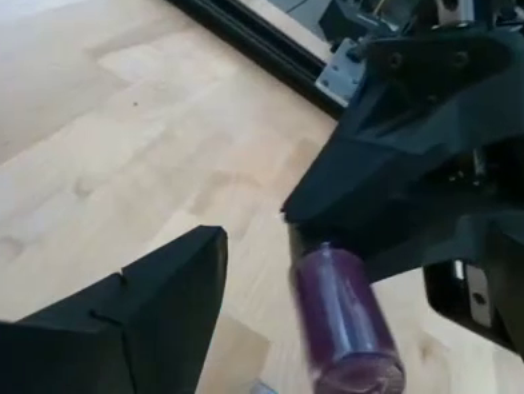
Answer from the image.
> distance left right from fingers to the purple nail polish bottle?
Left 0.4 cm
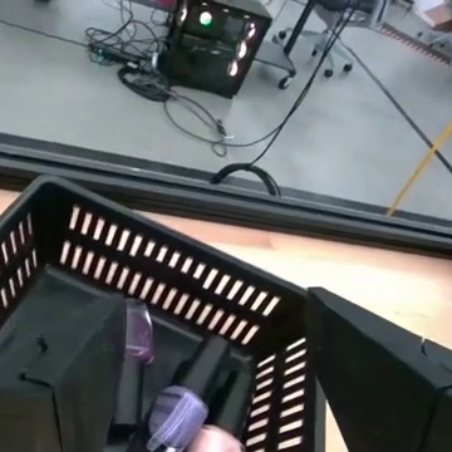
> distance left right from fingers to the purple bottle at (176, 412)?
Left 1.0 cm
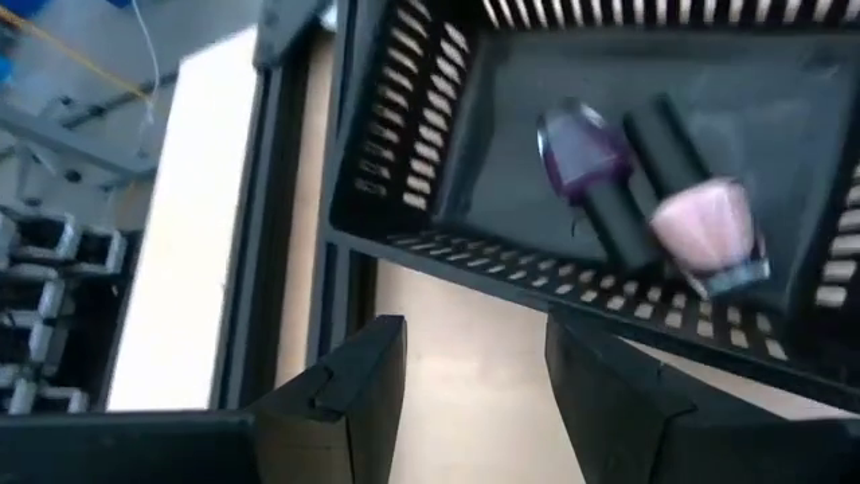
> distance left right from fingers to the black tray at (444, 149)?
Left 0.6 cm
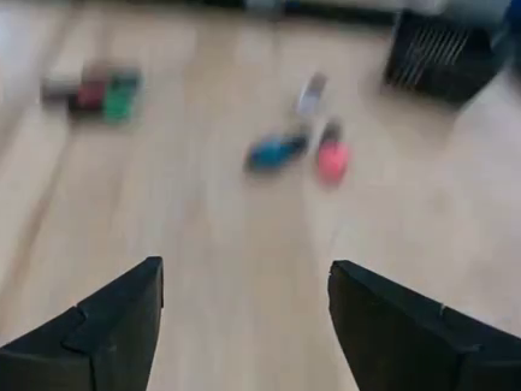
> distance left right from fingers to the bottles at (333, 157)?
Right 9.4 cm
